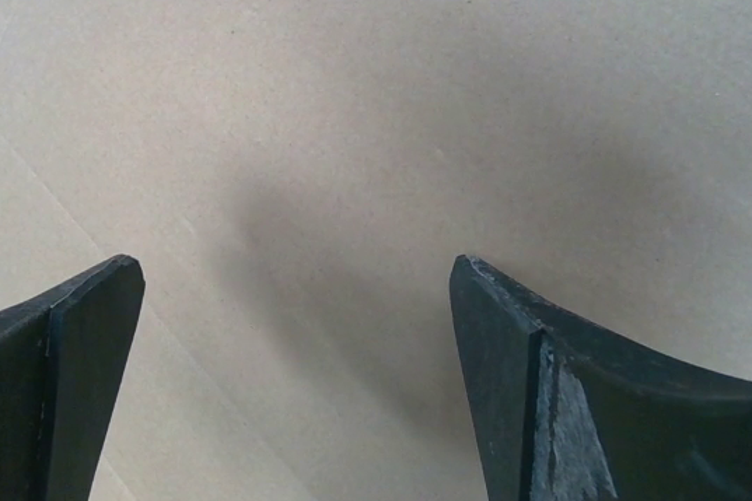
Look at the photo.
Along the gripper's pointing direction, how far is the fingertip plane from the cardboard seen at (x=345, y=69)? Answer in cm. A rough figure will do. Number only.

6

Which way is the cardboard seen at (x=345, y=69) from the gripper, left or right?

right

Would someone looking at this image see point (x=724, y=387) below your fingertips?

yes

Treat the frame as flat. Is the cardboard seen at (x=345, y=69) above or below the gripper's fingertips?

above

